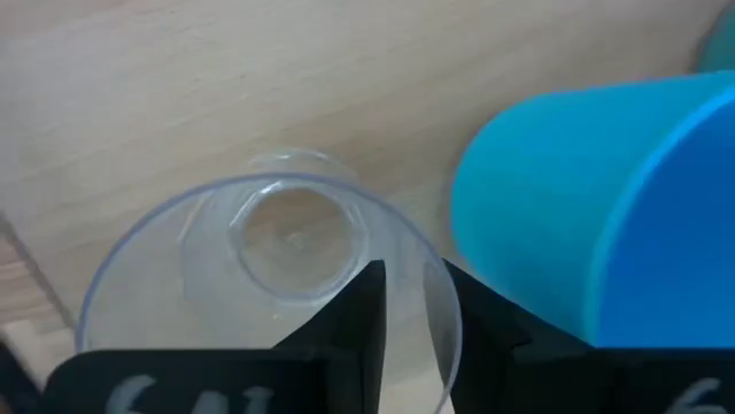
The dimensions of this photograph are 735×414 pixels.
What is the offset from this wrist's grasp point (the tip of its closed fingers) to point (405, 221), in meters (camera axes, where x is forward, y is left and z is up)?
(0.047, -0.005, 0.014)

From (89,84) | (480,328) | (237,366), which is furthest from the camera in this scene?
(89,84)

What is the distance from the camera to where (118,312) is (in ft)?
0.475

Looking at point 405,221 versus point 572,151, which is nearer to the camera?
point 572,151

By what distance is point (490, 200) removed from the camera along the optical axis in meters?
0.113

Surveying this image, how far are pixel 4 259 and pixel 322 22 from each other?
0.147m

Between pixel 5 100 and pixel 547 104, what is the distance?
18.1 cm

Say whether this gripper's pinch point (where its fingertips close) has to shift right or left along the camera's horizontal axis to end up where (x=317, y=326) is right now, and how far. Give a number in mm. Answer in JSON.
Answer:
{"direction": "left", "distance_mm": 20}

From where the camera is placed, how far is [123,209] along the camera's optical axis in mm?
140

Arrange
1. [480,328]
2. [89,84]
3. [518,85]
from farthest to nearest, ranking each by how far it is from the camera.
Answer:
[518,85]
[89,84]
[480,328]

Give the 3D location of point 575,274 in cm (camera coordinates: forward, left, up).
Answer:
(7.2, -4.0, -1.3)

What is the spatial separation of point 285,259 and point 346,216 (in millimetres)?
30

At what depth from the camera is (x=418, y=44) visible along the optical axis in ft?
0.468

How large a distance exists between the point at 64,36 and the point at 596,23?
0.198 metres

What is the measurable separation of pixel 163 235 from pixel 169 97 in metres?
0.052

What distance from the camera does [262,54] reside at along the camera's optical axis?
5.30 inches

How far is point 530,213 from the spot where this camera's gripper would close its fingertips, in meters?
0.039

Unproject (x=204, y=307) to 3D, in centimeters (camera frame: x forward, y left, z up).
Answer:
(15.0, 6.7, -3.9)

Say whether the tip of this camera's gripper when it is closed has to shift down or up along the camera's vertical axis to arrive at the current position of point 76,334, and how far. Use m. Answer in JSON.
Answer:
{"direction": "down", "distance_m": 0.030}

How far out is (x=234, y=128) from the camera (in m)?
0.139

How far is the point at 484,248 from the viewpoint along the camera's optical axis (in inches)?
4.65

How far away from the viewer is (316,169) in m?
0.148

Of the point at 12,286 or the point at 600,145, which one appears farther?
the point at 12,286

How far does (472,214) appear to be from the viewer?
12.5cm

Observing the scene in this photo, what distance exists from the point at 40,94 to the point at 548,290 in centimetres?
16.9

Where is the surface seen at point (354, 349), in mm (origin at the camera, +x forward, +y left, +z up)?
(58, 3, -21)
